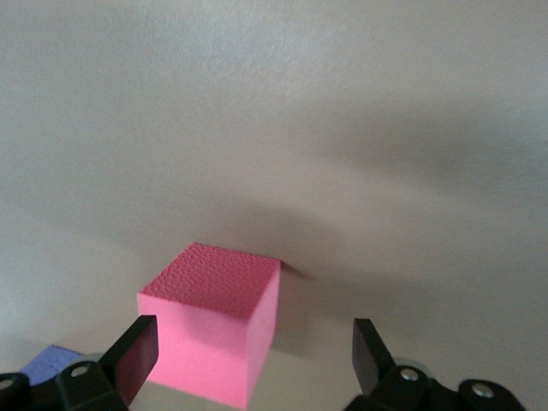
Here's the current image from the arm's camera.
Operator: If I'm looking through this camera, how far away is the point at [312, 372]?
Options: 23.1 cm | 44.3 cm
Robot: 23.1 cm
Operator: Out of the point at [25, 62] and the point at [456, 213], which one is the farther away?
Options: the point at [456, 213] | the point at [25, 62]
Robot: the point at [25, 62]
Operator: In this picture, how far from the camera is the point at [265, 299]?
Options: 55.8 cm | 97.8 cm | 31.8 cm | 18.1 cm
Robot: 18.1 cm
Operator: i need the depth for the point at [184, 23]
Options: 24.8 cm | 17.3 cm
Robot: 17.3 cm
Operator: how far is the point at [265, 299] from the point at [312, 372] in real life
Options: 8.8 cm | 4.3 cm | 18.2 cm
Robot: 8.8 cm
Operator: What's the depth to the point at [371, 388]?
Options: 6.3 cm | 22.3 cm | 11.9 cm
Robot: 11.9 cm
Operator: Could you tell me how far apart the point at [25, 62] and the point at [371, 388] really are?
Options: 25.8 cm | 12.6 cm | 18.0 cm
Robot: 25.8 cm
